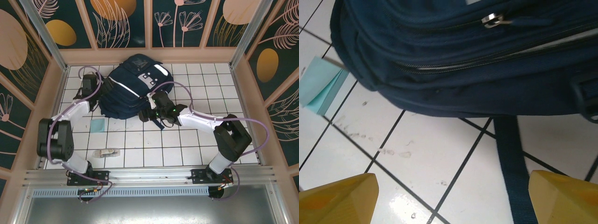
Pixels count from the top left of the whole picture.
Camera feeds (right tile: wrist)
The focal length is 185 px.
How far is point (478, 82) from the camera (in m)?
0.128
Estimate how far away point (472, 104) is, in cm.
13.7
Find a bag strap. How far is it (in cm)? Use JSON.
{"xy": [514, 172], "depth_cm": 17.7}
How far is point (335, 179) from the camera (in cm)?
24.0
